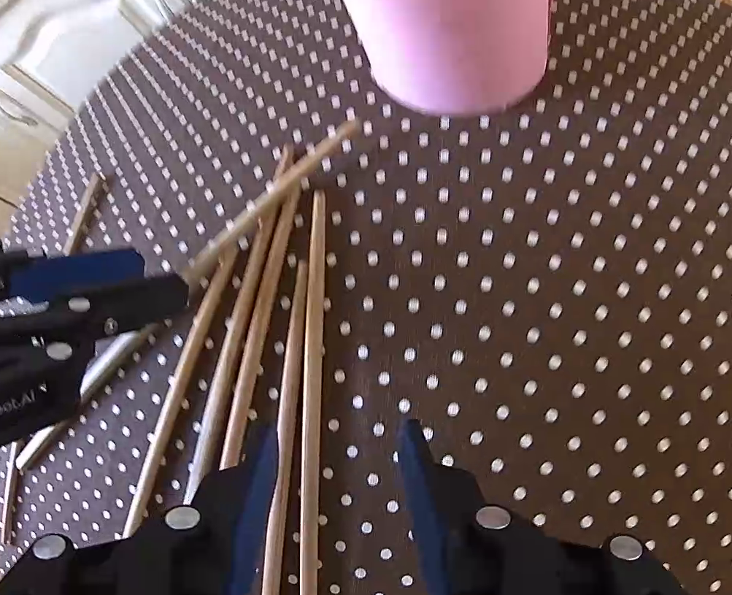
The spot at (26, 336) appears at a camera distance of 3.8 inches.
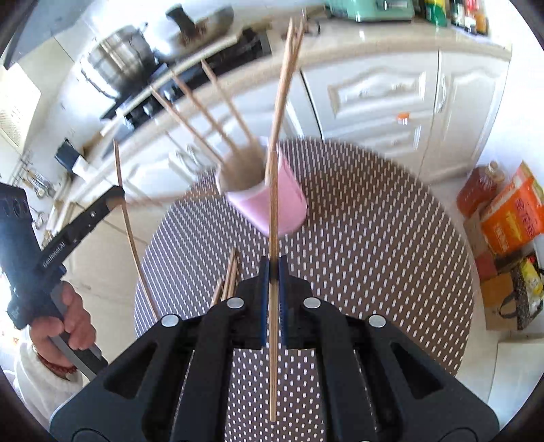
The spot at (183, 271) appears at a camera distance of 11.9 inches.
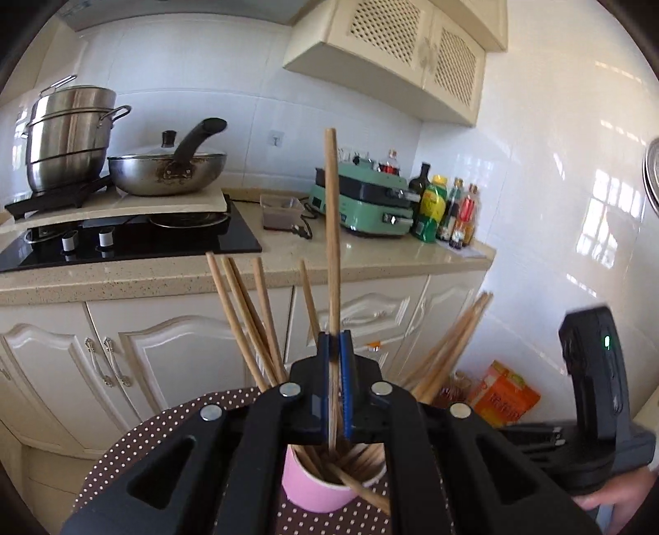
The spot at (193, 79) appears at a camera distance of 22.4 inches.
